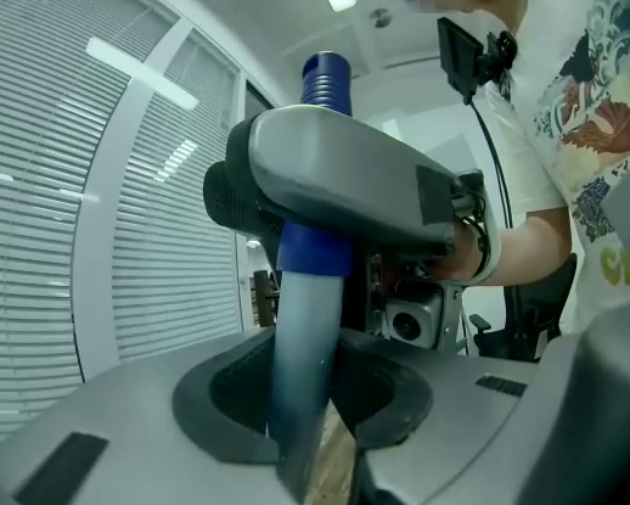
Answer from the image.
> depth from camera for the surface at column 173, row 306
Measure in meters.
0.419 meters.
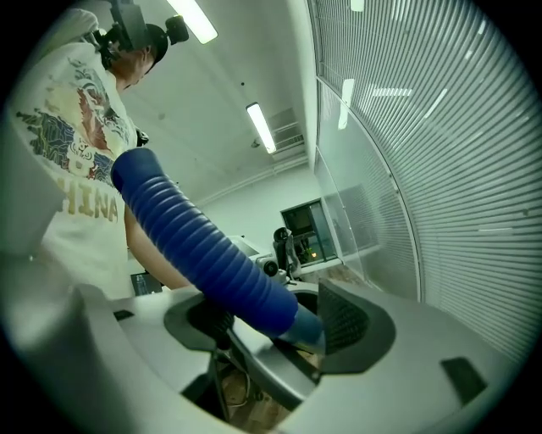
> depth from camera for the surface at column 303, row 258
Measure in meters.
3.774 meters.
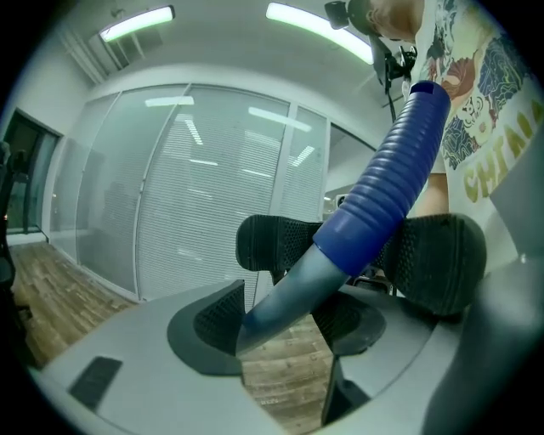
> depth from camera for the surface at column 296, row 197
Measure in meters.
1.249 meters.
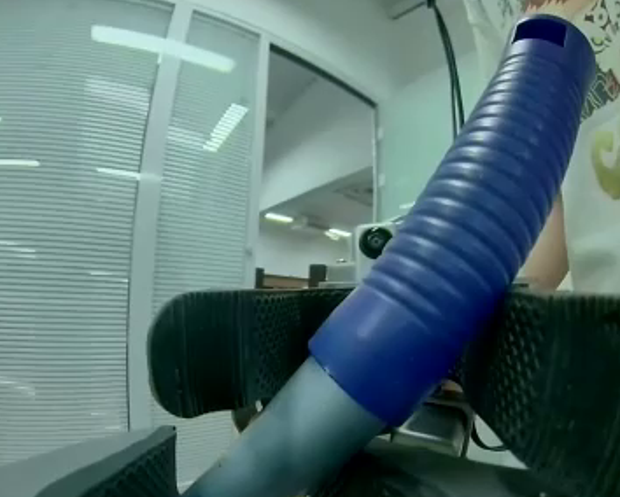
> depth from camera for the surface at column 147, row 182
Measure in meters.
0.947 meters.
